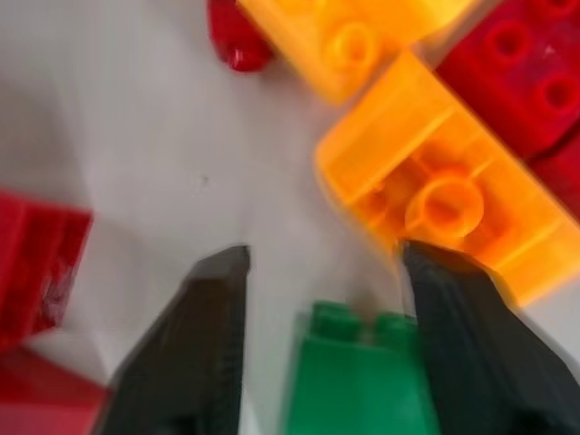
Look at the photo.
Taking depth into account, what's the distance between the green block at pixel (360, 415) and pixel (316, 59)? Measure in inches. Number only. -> 2.7
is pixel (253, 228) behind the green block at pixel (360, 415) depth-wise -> yes
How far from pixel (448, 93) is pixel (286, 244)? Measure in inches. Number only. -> 2.0
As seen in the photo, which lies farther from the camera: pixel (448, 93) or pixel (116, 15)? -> pixel (116, 15)
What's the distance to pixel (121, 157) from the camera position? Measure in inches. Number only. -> 4.8
